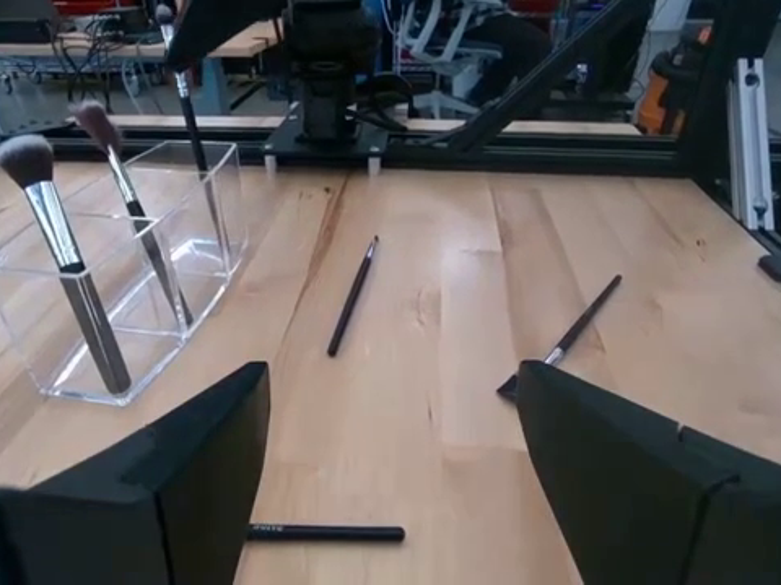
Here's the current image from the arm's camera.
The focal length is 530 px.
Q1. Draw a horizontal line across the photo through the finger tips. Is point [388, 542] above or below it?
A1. below

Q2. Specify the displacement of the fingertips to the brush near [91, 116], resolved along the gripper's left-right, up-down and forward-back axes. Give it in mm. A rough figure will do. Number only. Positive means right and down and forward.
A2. (-160, -51, +223)

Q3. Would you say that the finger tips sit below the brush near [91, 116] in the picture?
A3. yes

